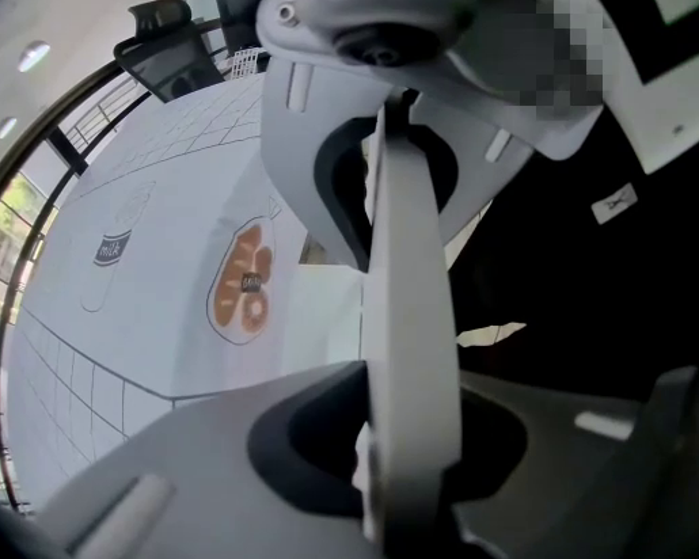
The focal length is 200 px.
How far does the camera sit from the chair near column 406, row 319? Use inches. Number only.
2.5
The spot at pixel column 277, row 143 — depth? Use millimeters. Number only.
61
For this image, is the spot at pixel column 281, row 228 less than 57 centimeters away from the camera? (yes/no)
Yes
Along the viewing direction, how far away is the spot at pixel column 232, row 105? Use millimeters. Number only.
295
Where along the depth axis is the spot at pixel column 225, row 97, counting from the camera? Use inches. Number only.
12.8
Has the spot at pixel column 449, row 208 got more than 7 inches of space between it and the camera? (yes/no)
No
